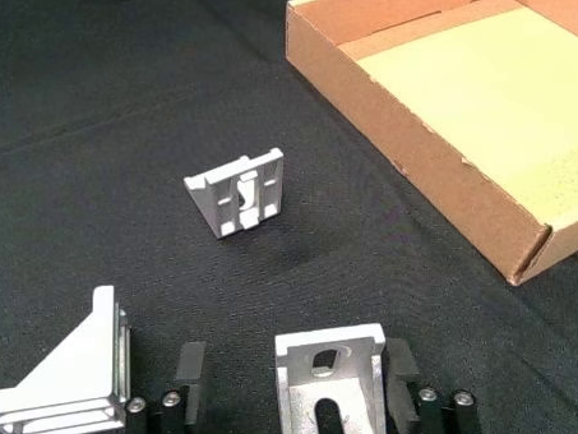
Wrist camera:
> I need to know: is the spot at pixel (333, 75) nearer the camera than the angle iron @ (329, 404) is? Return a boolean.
false
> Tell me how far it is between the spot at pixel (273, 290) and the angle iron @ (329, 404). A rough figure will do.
5 centimeters
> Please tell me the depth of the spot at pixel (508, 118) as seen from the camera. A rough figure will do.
30 centimeters
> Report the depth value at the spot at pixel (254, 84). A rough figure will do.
31 centimeters
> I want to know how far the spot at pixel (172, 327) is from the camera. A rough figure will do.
21 centimeters
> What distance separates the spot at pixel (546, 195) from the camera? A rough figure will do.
26 centimeters
